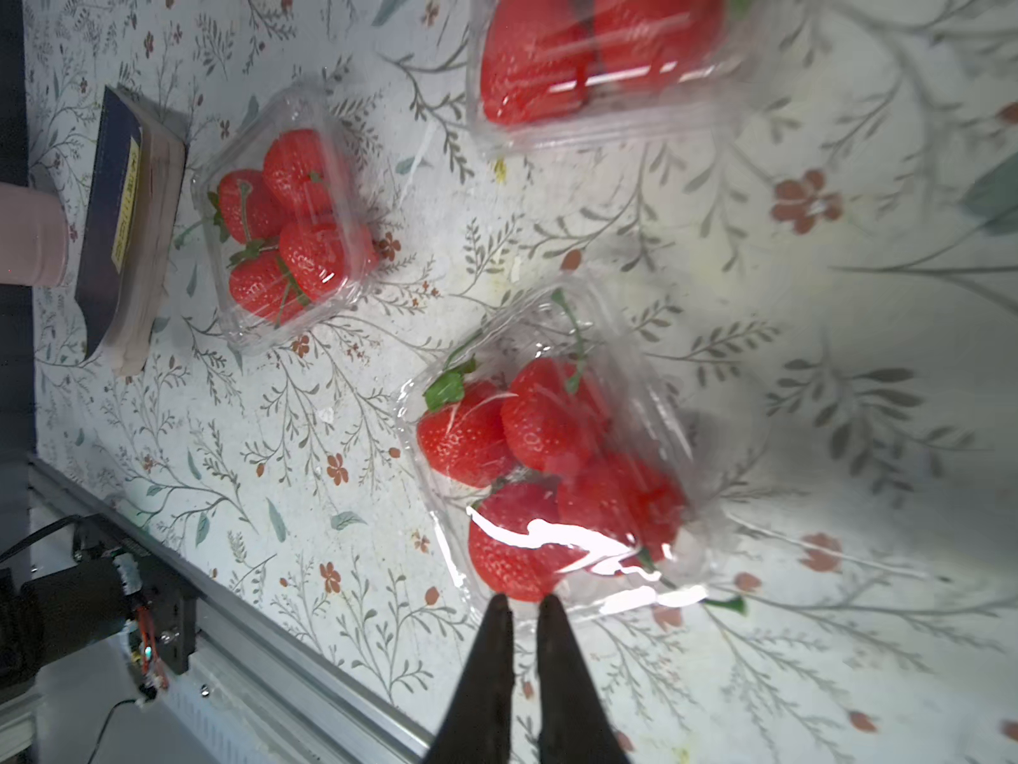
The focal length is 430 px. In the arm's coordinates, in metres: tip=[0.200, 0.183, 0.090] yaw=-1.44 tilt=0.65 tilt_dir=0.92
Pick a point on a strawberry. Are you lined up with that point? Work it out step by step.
Strawberry: at (536, 49)
Where the gripper would land if lowered vertically: (590, 556)
Error right in the picture: about -0.022 m
Error up in the picture: about 0.147 m
Picture right, in the arm's axes = (cos(yaw), sin(yaw)) = (cos(-1.44), sin(-1.44)) = (0.130, -0.991)
Picture up, in the arm's axes = (-sin(yaw), cos(yaw)) = (0.991, 0.130)
Move = error right * picture right + error up * picture up = -0.022 * (0.130, -0.991) + 0.147 * (0.991, 0.130) = (0.143, 0.041) m
New position = tip + move = (0.200, 0.183) + (0.143, 0.041) = (0.343, 0.224) m
Length of the move = sqrt(0.143^2 + 0.041^2) = 0.149 m
Lined up (within 0.02 m)? 0.149 >= 0.02, so no
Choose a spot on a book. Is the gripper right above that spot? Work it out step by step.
Book: at (142, 152)
Where the gripper would land if lowered vertically: (590, 556)
Error right in the picture: about -0.341 m
Error up in the picture: about 0.189 m
Picture right, in the arm's axes = (cos(yaw), sin(yaw)) = (cos(-1.44), sin(-1.44)) = (0.130, -0.991)
Picture up, in the arm's axes = (-sin(yaw), cos(yaw)) = (0.991, 0.130)
Move = error right * picture right + error up * picture up = -0.341 * (0.130, -0.991) + 0.189 * (0.991, 0.130) = (0.143, 0.363) m
New position = tip + move = (0.200, 0.183) + (0.143, 0.363) = (0.343, 0.546) m
Length of the move = sqrt(0.143^2 + 0.363^2) = 0.390 m
Lined up (within 0.02 m)? 0.390 >= 0.02, so no
